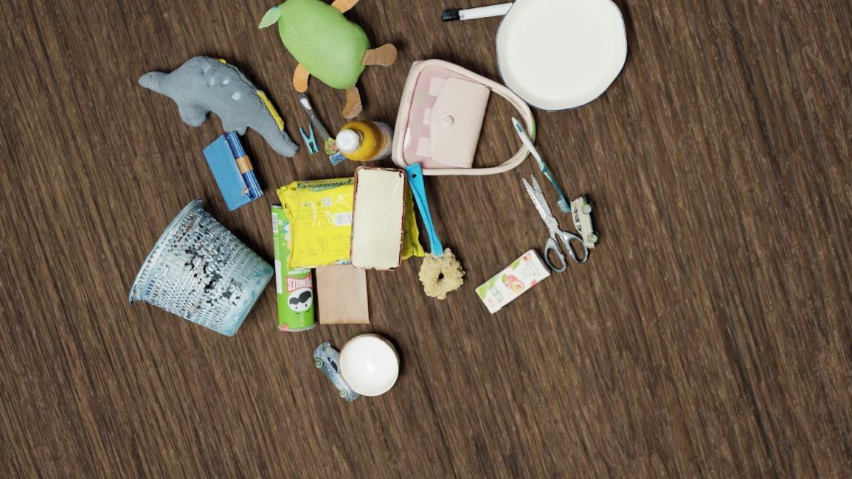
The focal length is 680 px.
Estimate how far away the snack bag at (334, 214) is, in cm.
119.2
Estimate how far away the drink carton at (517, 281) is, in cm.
116.9
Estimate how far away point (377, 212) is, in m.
1.08
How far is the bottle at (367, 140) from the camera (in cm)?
113.4
